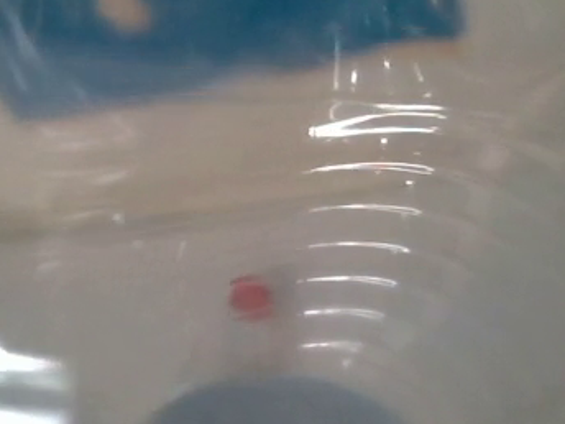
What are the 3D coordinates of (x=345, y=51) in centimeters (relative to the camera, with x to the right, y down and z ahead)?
(4.6, -11.5, 48.4)

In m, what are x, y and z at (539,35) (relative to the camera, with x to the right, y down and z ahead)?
(0.172, -0.117, 0.450)

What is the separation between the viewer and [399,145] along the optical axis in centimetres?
53.2

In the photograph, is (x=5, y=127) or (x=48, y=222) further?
(x=48, y=222)

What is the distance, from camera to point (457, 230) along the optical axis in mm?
507

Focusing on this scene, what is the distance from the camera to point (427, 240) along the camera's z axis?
51.5 centimetres

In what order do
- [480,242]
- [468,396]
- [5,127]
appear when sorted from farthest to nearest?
[5,127] → [480,242] → [468,396]

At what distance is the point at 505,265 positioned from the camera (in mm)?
480

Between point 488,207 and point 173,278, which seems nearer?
point 488,207

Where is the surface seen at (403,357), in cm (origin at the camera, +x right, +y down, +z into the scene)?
(8.8, 10.7, 46.7)

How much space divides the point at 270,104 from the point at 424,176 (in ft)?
0.454

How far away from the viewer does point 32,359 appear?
58.3cm

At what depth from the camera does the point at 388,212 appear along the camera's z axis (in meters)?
0.539

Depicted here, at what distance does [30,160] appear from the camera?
65.9 centimetres

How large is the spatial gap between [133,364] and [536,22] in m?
0.403

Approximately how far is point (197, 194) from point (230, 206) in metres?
0.036

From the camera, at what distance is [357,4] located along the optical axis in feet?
1.496

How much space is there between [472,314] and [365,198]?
0.140 meters

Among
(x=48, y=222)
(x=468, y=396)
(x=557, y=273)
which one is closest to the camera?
(x=468, y=396)

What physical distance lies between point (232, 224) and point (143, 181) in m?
0.103

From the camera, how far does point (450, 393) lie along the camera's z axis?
0.436 m

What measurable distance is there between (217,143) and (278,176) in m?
0.061

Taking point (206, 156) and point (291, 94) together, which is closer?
point (291, 94)
